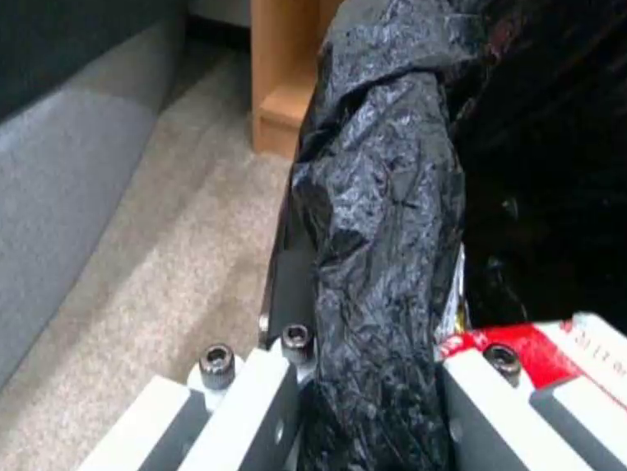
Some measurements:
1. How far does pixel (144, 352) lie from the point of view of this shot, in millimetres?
438 millimetres or so.
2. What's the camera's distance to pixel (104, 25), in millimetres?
Its depth is about 442 millimetres.
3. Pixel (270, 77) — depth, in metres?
Depth: 0.682 metres.
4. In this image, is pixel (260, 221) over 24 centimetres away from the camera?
yep
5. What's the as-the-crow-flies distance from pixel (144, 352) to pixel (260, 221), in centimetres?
Roughly 22.1 centimetres in a straight line.
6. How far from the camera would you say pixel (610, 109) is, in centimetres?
About 17.8 centimetres from the camera.
